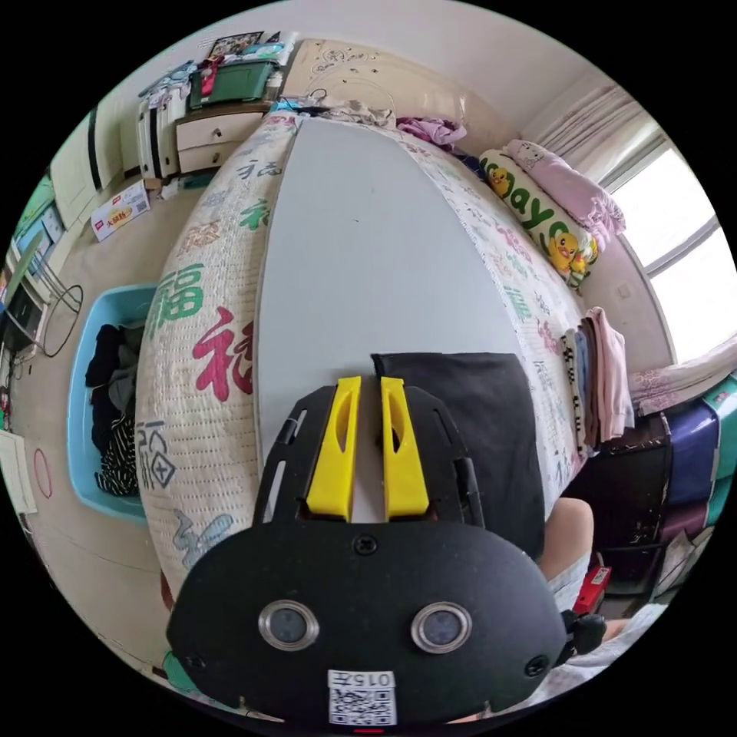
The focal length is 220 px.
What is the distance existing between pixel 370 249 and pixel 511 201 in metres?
1.331

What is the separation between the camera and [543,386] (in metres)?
0.407

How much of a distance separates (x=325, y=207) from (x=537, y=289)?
71.0 cm

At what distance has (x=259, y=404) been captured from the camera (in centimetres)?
18.8

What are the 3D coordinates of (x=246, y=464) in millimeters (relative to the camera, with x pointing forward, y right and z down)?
(175, -120, 87)

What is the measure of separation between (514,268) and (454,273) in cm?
37.5

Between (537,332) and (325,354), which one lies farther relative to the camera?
(537,332)

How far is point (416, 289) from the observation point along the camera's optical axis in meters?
0.309

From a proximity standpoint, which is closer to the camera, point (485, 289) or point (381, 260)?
point (381, 260)

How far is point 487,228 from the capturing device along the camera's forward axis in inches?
22.80

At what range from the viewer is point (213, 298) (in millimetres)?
215

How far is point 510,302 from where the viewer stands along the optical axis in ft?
1.488

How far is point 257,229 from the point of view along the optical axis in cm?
26.7

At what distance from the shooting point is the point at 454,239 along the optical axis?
1.397ft

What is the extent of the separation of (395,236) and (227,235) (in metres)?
0.283

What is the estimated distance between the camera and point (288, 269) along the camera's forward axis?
24.2cm

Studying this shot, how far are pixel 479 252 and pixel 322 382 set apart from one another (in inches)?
20.56

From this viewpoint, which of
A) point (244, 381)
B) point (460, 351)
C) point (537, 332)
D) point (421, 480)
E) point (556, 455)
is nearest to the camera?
point (421, 480)

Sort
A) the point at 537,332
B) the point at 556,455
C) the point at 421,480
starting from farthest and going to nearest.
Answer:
the point at 537,332 > the point at 556,455 > the point at 421,480

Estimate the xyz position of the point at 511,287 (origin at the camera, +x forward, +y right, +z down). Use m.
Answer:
(0.484, 0.379, -0.234)

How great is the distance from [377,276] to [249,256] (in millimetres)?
187

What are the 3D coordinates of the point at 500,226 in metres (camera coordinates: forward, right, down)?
(0.666, 0.530, -0.603)

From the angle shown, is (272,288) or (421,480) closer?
(421,480)
